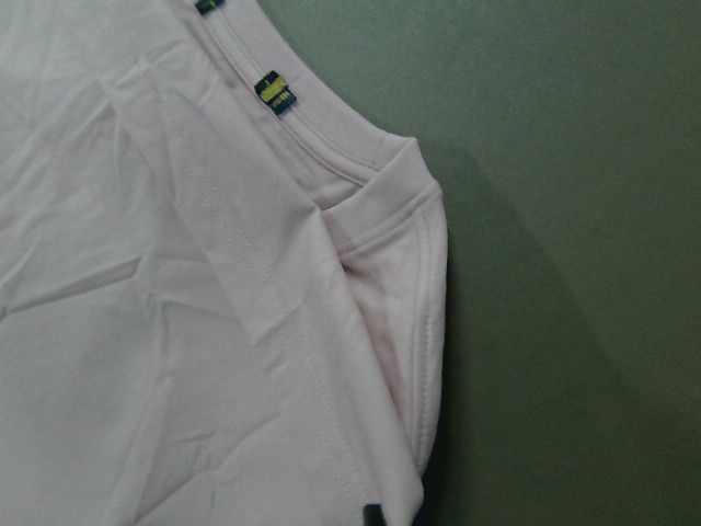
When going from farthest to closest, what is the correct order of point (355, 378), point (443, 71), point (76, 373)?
1. point (76, 373)
2. point (443, 71)
3. point (355, 378)

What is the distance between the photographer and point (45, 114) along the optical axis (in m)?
0.230

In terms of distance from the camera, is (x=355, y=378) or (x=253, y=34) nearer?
(x=355, y=378)

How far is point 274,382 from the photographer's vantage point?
0.674 ft

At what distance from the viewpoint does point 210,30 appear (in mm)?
218

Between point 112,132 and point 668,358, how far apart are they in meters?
0.244

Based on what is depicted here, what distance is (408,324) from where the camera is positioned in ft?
0.617

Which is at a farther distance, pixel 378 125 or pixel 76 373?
pixel 76 373

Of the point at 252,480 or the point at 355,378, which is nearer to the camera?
the point at 355,378

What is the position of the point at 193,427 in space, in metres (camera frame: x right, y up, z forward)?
(-0.066, -0.070, 0.212)

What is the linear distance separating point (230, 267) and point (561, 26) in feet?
0.534

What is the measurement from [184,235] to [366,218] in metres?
0.079

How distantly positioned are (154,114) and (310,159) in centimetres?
7.2

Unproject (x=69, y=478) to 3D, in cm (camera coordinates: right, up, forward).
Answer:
(-12.5, -9.6, 22.3)

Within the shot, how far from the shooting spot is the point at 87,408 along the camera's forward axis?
223 mm

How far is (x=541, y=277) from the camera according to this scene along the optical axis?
0.195m

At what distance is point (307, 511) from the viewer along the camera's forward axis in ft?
0.633

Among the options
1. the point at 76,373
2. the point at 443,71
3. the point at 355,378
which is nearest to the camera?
the point at 355,378

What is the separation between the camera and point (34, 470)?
227 mm

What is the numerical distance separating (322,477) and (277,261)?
3.35 inches

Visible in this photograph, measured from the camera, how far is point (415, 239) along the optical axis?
0.197m

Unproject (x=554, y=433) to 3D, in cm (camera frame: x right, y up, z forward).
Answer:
(7.7, -6.6, 19.3)

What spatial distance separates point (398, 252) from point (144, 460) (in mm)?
138
